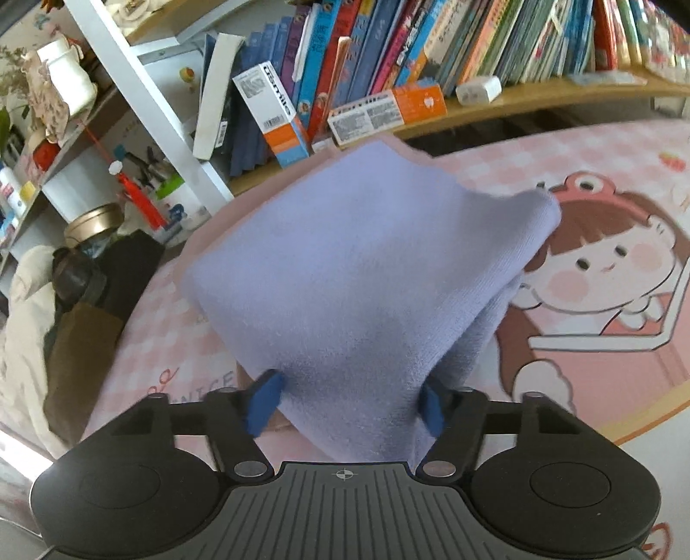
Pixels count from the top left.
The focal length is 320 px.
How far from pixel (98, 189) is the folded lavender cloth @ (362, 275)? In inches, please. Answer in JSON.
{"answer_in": 29.9}
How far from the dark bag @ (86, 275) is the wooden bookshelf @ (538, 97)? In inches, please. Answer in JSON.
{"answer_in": 27.0}
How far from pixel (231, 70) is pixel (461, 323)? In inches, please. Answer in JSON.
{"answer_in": 14.3}
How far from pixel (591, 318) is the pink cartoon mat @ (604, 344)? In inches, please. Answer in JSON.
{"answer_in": 0.8}
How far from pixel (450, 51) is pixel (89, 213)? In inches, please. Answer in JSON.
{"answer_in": 25.8}
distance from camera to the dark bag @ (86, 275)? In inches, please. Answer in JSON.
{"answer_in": 15.3}
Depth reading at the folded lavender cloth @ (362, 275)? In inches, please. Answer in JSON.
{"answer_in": 7.0}
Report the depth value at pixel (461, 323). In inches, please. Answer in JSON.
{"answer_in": 5.3}
